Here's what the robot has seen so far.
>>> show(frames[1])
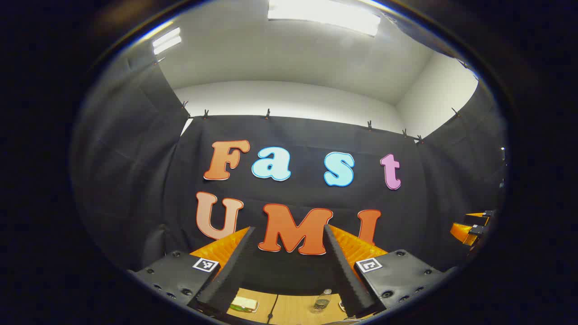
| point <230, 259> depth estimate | 3 inches |
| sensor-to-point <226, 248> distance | 3 inches |
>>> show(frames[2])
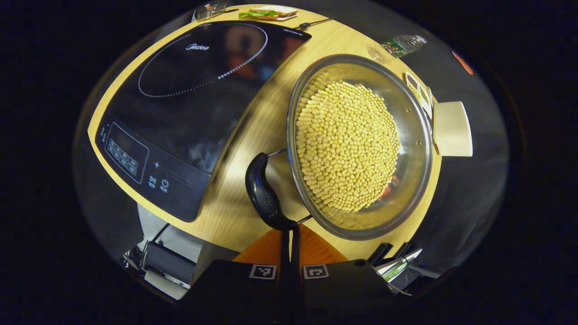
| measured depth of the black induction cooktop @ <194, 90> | 4 inches |
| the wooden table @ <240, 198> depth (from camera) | 7 inches |
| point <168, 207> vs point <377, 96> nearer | point <168, 207> |
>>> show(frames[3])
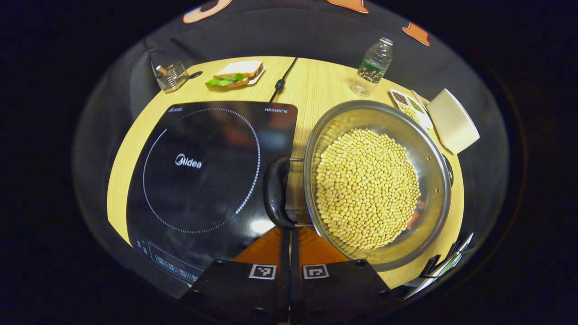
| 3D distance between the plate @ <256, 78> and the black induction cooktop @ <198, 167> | 11 inches |
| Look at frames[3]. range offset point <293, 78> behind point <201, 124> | 5 inches |
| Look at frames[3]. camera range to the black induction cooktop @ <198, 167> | 6 inches |
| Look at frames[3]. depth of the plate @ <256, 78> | 12 inches |
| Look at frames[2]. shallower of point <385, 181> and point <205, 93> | point <205, 93> |
